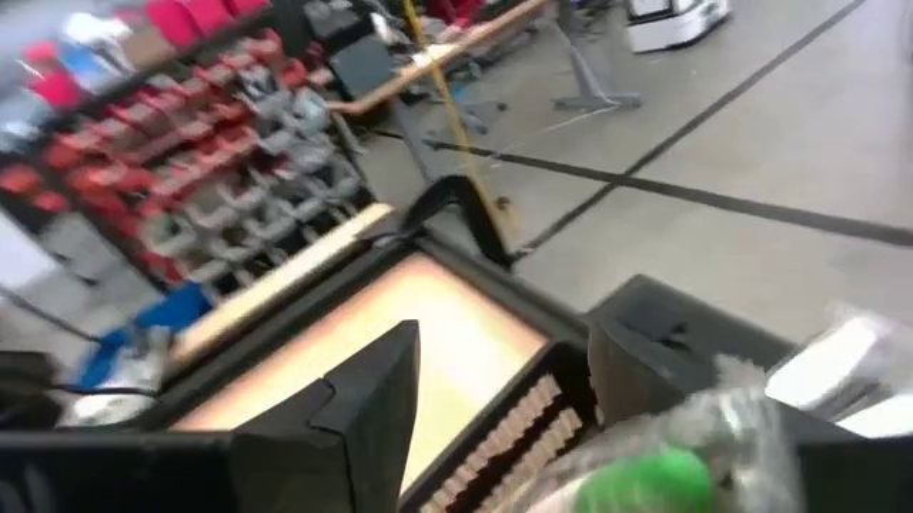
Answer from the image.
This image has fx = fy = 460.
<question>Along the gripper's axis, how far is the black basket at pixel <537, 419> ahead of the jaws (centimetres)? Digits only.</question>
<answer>7.7</answer>
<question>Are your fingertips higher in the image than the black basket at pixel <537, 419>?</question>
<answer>yes</answer>
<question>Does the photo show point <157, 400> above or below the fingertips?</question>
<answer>below</answer>
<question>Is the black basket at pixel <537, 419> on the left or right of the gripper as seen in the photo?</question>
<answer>right</answer>
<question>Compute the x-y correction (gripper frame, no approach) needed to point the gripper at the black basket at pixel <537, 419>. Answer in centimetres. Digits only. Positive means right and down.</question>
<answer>2.5, 8.9</answer>
